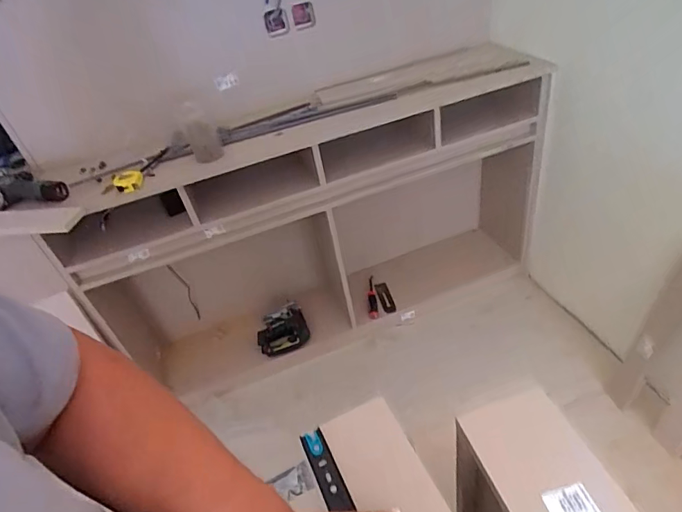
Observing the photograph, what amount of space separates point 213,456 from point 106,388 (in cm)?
10.5

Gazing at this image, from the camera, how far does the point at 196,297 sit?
1817mm

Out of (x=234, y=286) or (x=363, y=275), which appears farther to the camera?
(x=363, y=275)

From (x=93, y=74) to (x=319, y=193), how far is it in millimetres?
658

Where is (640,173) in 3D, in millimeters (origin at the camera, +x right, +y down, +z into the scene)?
(1166, -322, 1739)

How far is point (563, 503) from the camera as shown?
39.7 cm

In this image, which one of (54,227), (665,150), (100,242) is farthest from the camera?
(665,150)

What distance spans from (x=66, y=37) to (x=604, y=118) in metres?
1.72

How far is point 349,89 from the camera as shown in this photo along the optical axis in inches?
59.31

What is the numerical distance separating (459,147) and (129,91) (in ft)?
3.23

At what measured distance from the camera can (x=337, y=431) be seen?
1.593ft

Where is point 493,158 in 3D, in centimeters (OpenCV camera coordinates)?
(57.3, -36.5, 167.7)

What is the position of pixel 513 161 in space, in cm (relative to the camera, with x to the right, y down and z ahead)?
(65.4, -35.5, 169.2)

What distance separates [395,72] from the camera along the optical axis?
145.2cm

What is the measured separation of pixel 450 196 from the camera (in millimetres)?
1630

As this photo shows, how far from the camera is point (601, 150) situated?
5.587 ft

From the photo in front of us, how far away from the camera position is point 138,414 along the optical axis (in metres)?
0.37

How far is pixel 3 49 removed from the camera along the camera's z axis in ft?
3.97

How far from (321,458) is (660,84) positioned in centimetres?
178.0

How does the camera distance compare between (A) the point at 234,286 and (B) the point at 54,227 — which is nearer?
(B) the point at 54,227

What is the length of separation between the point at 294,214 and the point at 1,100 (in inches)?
37.29

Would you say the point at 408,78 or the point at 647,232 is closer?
the point at 408,78

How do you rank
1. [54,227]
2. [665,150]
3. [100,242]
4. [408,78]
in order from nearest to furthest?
[54,227], [100,242], [408,78], [665,150]
